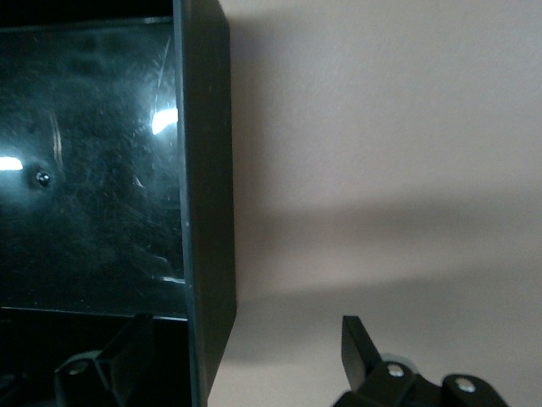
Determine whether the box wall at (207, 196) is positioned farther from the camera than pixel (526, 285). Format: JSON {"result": false}
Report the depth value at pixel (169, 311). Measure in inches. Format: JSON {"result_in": 9.6}
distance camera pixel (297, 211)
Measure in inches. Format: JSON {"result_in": 9.0}
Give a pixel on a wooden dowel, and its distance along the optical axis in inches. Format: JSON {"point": null, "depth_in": null}
